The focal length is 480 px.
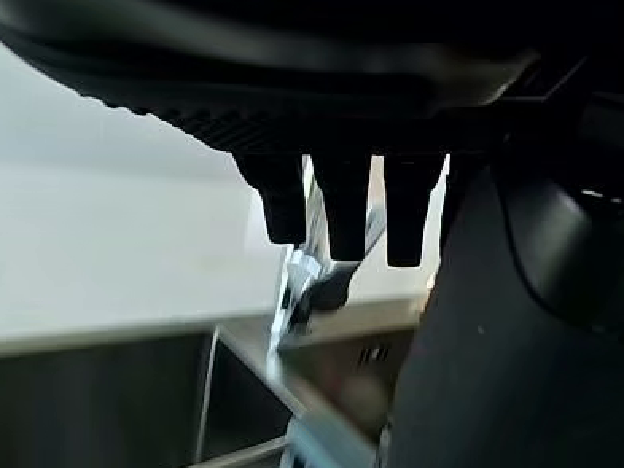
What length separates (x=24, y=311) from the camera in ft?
1.689

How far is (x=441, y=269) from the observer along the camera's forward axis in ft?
0.271

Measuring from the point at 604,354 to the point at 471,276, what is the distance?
0.021 metres

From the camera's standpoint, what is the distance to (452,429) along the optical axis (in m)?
0.077

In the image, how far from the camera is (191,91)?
0.217 feet

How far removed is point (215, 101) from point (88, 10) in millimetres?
17

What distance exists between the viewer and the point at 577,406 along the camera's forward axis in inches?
2.44

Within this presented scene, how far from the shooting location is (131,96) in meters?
0.071

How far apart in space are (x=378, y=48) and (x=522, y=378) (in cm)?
4.9

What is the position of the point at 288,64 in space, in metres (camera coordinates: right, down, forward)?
(-0.003, -0.021, 0.060)

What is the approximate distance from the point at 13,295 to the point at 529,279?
0.559 metres

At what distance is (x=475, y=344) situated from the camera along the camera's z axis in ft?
0.237

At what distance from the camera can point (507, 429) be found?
68 mm

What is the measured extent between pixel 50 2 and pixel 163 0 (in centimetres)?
1.3

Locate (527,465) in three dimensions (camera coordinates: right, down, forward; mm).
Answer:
(31, 34, 66)

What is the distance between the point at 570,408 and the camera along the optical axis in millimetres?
62

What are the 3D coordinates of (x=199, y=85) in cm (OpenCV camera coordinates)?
(-1.4, -1.9, 6.5)

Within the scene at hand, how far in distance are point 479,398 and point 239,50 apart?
0.060 meters
